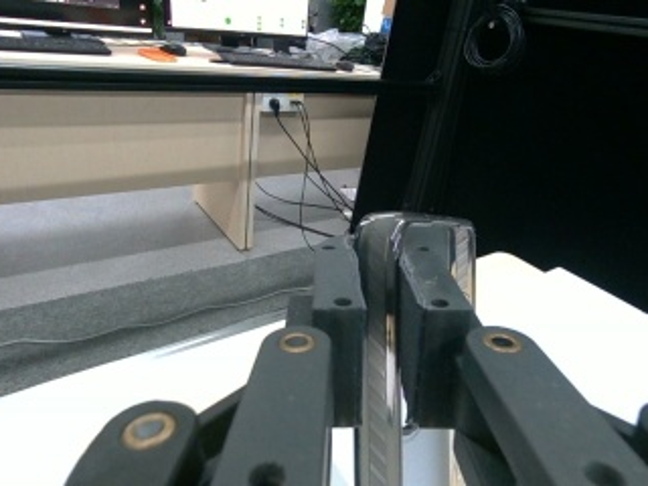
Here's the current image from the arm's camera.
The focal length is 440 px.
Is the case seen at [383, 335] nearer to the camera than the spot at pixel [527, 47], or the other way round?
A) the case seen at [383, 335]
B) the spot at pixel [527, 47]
A

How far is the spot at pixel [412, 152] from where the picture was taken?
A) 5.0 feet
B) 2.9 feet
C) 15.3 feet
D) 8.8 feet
A

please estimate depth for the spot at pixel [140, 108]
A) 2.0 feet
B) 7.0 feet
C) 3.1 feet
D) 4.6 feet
D

